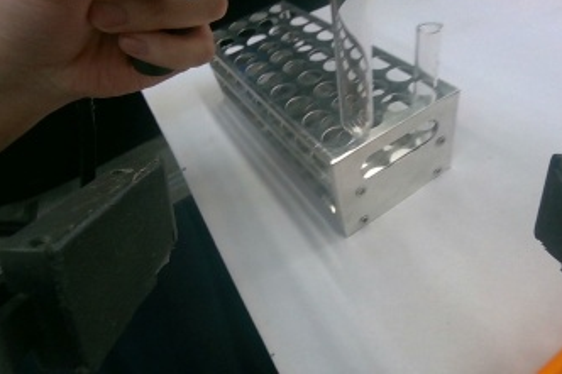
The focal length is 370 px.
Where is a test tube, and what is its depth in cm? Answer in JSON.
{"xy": [429, 31], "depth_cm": 21.5}
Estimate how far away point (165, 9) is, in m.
0.166
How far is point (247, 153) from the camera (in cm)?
34.1
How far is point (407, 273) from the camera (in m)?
0.232
